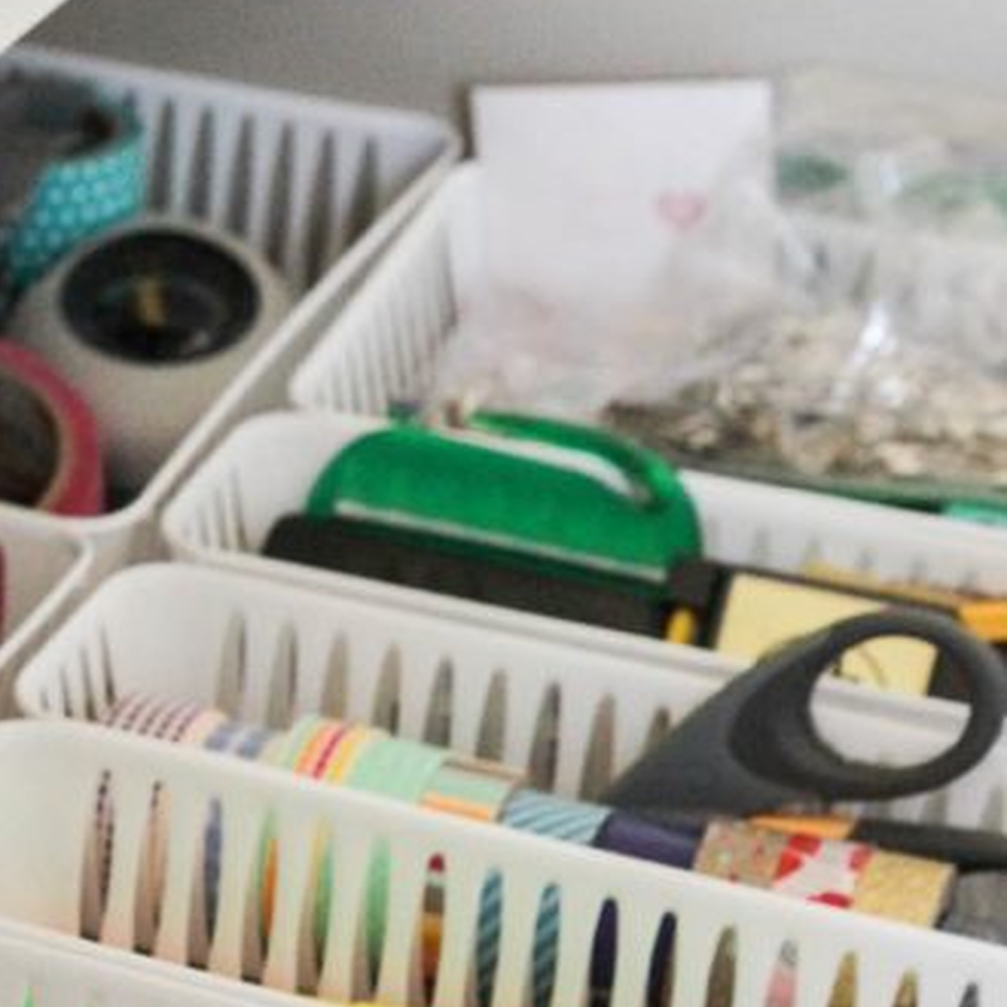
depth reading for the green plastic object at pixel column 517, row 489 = 43.2 inches.
